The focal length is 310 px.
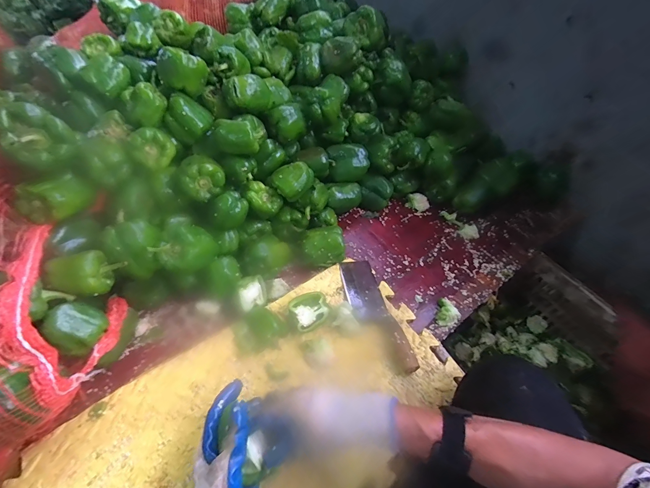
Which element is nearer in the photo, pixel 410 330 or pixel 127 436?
pixel 127 436

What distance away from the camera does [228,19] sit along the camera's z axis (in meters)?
0.728

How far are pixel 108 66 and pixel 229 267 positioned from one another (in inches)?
15.93

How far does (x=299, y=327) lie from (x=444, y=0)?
2.759 feet

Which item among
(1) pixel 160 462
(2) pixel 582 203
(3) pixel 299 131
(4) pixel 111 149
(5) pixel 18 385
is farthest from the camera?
(2) pixel 582 203

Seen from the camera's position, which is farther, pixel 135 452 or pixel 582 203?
pixel 582 203

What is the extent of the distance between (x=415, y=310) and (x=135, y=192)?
520 mm

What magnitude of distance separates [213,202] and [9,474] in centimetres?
43.5

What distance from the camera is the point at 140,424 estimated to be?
42.6cm

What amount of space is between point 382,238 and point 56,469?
24.43 inches

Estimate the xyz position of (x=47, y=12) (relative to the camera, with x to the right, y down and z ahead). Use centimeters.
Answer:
(-114.3, -95.3, 127.4)

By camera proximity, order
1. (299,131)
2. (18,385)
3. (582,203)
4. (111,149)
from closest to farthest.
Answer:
1. (18,385)
2. (111,149)
3. (299,131)
4. (582,203)

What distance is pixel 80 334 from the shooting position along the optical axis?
1.331 feet

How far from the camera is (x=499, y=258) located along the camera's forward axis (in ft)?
2.137

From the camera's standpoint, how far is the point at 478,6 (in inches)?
24.51

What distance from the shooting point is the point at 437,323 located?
1.801 feet

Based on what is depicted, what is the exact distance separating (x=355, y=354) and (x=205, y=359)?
23.6 cm

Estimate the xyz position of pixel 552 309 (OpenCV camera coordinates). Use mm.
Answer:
(505, 146, 684)

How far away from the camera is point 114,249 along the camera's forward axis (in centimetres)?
45.7

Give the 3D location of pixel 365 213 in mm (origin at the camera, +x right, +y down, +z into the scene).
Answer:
(95, -69, 718)

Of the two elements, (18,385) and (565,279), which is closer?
(18,385)

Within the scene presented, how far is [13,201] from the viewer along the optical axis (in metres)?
0.442

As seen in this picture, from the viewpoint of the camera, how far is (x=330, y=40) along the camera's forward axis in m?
0.630
